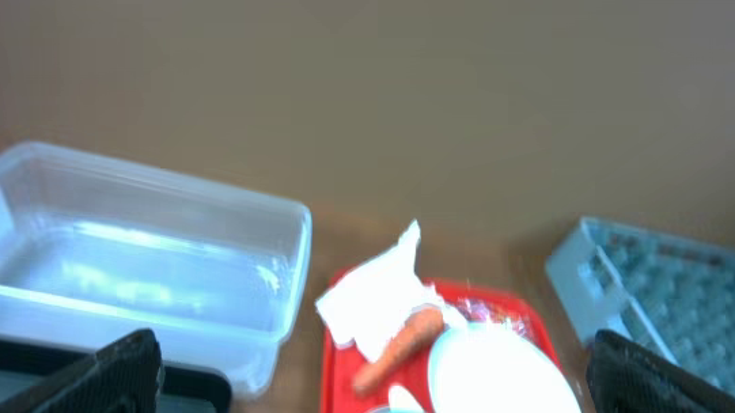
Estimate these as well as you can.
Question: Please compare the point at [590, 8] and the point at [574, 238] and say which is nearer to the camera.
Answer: point at [590, 8]

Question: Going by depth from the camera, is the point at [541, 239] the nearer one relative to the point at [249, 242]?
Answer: Nope.

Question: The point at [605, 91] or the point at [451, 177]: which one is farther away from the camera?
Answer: point at [451, 177]

